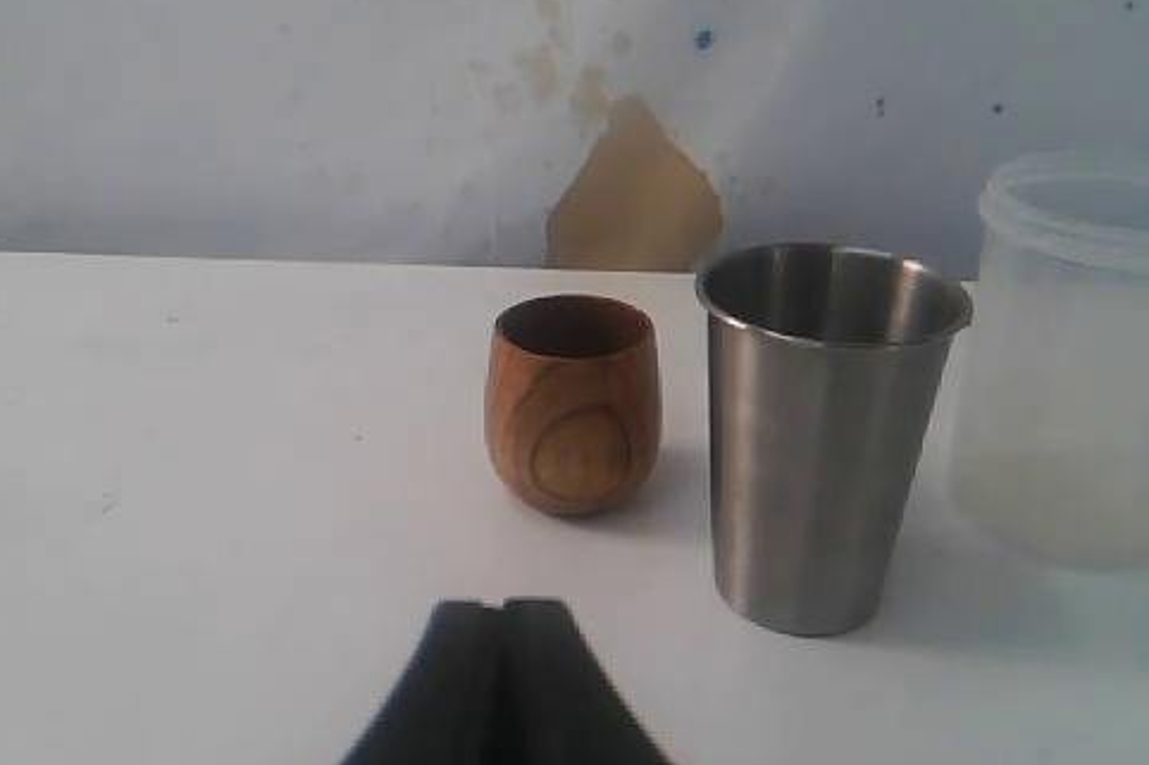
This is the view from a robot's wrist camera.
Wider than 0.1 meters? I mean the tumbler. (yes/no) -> no
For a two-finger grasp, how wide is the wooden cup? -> 0.072 meters
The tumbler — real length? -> 0.141 meters
